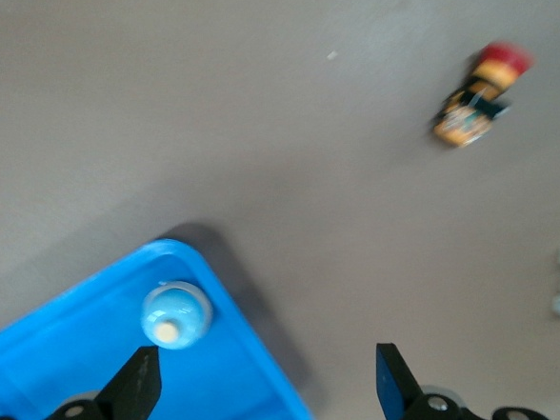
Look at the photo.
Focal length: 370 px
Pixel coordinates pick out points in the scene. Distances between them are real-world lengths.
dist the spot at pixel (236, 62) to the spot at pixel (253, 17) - 1.5 in.
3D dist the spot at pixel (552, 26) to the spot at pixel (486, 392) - 14.3 in.
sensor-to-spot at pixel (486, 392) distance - 15.3 in.
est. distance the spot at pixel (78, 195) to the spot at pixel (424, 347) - 14.8 in.
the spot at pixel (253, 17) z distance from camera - 12.2 in.
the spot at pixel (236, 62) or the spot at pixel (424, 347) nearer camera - The spot at pixel (236, 62).
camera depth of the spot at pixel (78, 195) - 13.9 in.
